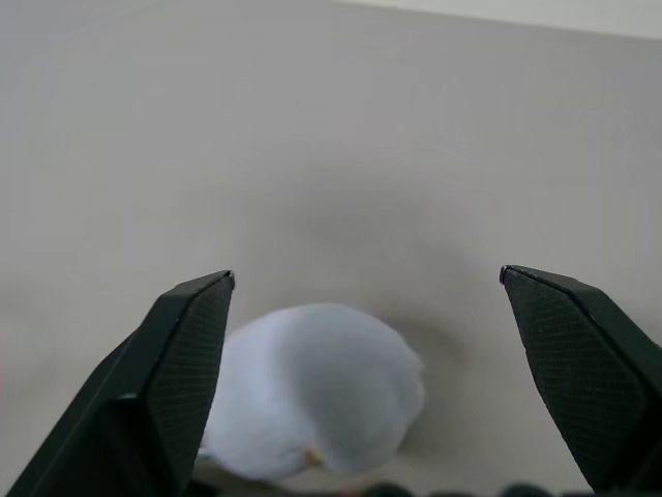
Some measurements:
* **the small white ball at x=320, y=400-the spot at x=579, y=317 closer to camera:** The spot at x=579, y=317.
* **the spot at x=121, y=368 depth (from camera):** 6.2cm.
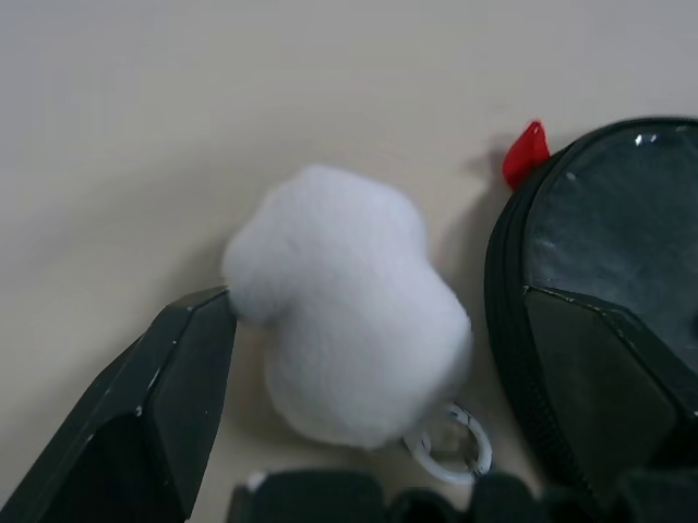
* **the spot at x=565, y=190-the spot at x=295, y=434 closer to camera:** The spot at x=295, y=434.
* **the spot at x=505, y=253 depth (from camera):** 13.2cm.
